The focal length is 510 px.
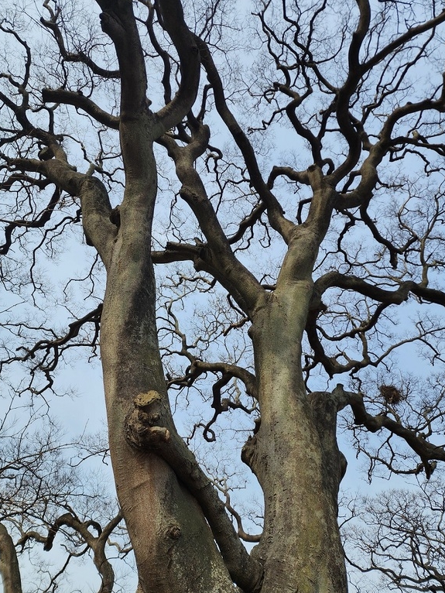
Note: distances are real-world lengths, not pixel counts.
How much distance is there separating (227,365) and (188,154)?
2.30 m

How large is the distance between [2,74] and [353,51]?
3.85 metres

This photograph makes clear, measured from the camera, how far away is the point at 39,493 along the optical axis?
4.22 meters

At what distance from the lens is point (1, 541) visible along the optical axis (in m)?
5.76

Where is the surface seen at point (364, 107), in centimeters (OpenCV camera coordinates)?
(186, -247, 661)

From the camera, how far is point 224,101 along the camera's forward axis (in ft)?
19.7

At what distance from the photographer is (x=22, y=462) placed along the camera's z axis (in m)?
3.75

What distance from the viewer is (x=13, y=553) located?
5.82m

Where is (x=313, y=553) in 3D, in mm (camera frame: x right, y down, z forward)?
(475, 1339, 2645)

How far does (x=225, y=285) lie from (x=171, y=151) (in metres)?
1.79

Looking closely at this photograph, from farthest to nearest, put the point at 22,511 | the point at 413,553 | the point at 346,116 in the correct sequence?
1. the point at 413,553
2. the point at 346,116
3. the point at 22,511

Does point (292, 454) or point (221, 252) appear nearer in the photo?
point (292, 454)

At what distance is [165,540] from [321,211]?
156 inches

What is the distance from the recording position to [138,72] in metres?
3.36

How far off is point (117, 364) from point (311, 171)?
393 cm

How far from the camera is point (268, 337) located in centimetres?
400

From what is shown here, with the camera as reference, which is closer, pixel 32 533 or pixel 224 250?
pixel 224 250

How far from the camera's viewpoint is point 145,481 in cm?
217

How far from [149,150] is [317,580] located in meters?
2.80

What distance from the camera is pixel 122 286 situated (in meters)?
2.89

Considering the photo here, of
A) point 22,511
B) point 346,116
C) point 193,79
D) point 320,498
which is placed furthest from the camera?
point 346,116

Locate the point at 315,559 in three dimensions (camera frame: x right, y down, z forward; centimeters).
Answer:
(48, 136, 263)

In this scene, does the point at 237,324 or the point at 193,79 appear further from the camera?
the point at 237,324
